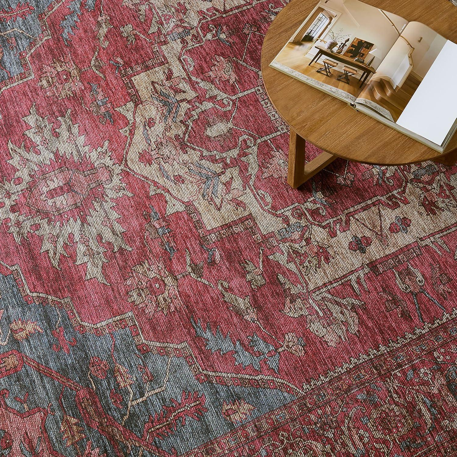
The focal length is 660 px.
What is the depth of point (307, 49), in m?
1.721
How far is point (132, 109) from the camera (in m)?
2.191
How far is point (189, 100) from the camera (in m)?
2.187
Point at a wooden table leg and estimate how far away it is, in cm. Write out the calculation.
Position in the image: (300, 162)
Edge pixels: (291, 128), (307, 180)
Apparent size = √((307 - 291)² + (180 - 128)²) = 54 px
Real size ≈ 16.0 cm
Depth = focal length × real size / apparent size = 660 × 16.0 / 54 = 195.6 cm
